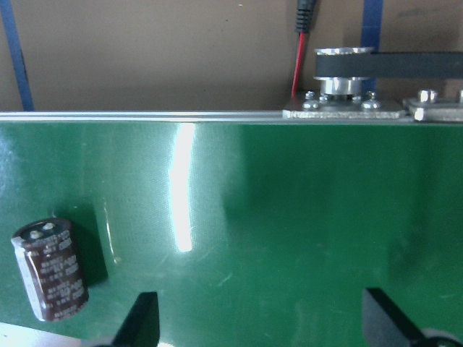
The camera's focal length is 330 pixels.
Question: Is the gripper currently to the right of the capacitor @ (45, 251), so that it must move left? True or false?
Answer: True.

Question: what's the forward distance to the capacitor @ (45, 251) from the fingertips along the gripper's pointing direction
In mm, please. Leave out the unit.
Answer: 17

